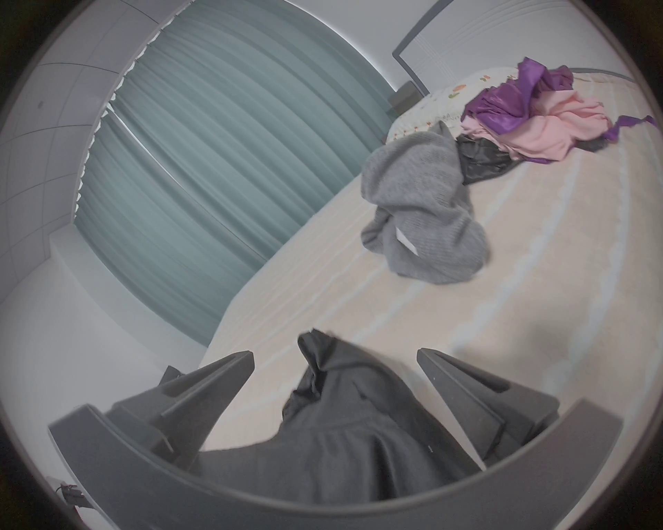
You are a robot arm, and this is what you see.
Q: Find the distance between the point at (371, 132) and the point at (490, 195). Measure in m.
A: 1.328
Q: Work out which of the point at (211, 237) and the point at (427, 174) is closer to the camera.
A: point at (427, 174)
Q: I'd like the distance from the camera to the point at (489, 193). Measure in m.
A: 0.183
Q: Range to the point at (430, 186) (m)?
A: 0.156
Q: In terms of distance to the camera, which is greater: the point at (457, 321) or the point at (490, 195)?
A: point at (490, 195)
